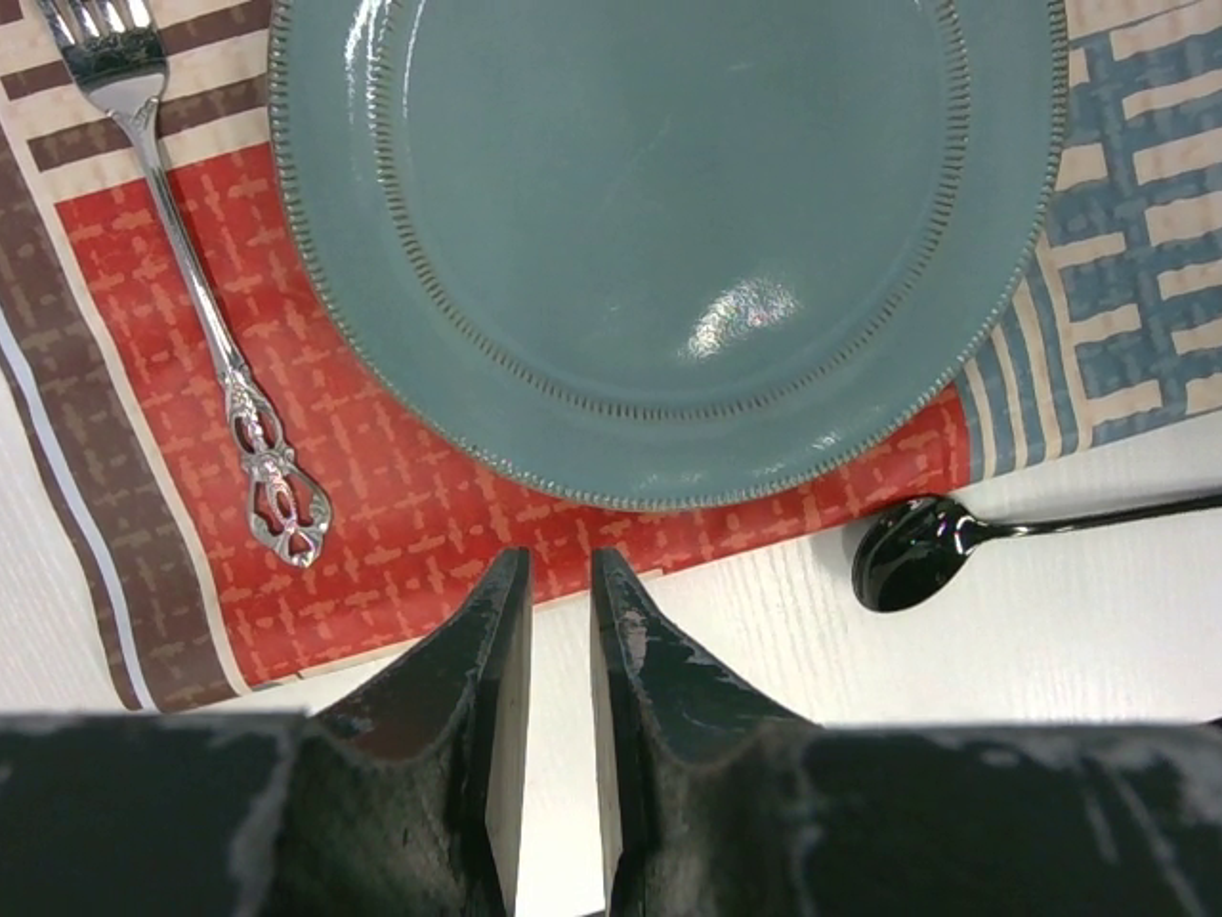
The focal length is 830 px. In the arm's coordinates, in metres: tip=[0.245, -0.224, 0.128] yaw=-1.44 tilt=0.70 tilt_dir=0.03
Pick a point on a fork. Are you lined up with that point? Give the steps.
Fork: pixel (126, 56)
Where the gripper would land, going straight down: (535, 463)
Error right in the image: about -0.110 m
Error up in the image: about 0.114 m
Image right, in the arm's axes = (cos(yaw), sin(yaw)) = (cos(-1.44), sin(-1.44)) = (0.130, -0.991)
Image up, in the arm's axes = (-sin(yaw), cos(yaw)) = (0.991, 0.130)
Move = error right * image right + error up * image up = -0.110 * (0.130, -0.991) + 0.114 * (0.991, 0.130) = (0.099, 0.124) m
Goal = tip + move = (0.245, -0.224) + (0.099, 0.124) = (0.344, -0.100) m
Distance to move = sqrt(0.099^2 + 0.124^2) = 0.159 m
Lined up (within 0.02 m)? 0.159 >= 0.02, so no
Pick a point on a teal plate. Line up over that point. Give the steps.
Teal plate: pixel (667, 211)
Where the gripper would land, going straight down: (535, 463)
Error right in the image: about 0.041 m
Error up in the image: about 0.072 m
Image right, in the arm's axes = (cos(yaw), sin(yaw)) = (cos(-1.44), sin(-1.44)) = (0.130, -0.991)
Image up, in the arm's axes = (-sin(yaw), cos(yaw)) = (0.991, 0.130)
Move = error right * image right + error up * image up = 0.041 * (0.130, -0.991) + 0.072 * (0.991, 0.130) = (0.077, -0.031) m
Goal = tip + move = (0.245, -0.224) + (0.077, -0.031) = (0.322, -0.255) m
Distance to move = sqrt(0.077^2 + (-0.031)^2) = 0.083 m
Already lined up (within 0.02 m)? 0.083 >= 0.02, so no
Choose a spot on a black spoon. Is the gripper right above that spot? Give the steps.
Black spoon: pixel (919, 543)
Where the gripper would land, going straight down: (535, 463)
Error right in the image: about 0.125 m
Error up in the image: about -0.032 m
Image right, in the arm's axes = (cos(yaw), sin(yaw)) = (cos(-1.44), sin(-1.44)) = (0.130, -0.991)
Image up, in the arm's axes = (-sin(yaw), cos(yaw)) = (0.991, 0.130)
Move = error right * image right + error up * image up = 0.125 * (0.130, -0.991) + (-0.032) * (0.991, 0.130) = (-0.015, -0.128) m
Goal = tip + move = (0.245, -0.224) + (-0.015, -0.128) = (0.230, -0.352) m
Distance to move = sqrt((-0.015)^2 + (-0.128)^2) = 0.129 m
Lined up (within 0.02 m)? 0.129 >= 0.02, so no
